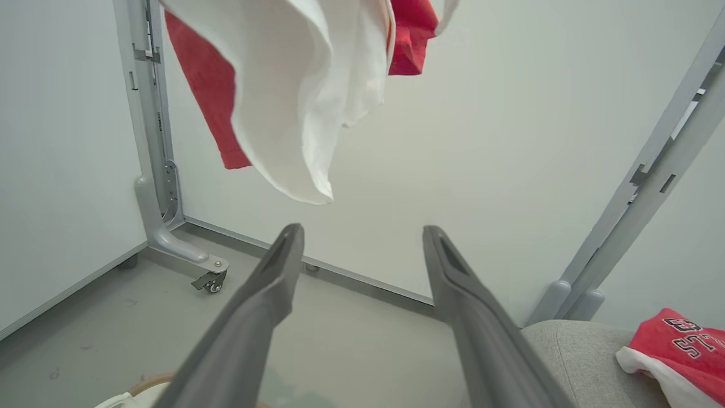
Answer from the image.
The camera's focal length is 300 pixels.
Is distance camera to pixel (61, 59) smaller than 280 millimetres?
Nope.
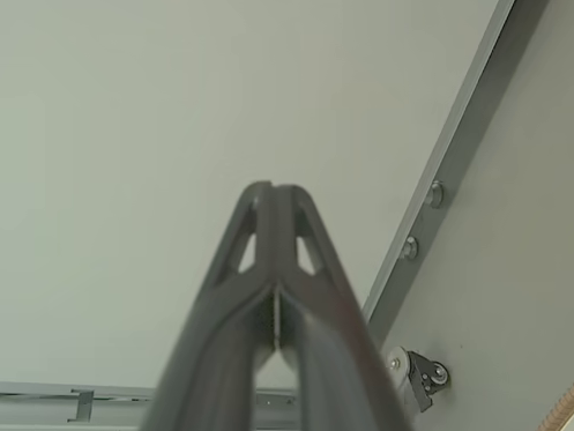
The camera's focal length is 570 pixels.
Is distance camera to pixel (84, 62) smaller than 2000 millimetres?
Yep.
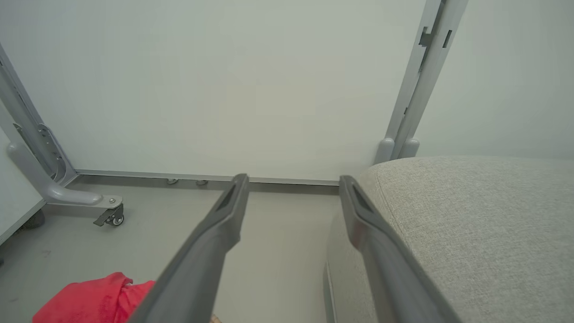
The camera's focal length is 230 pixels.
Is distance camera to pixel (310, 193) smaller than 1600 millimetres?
Yep.
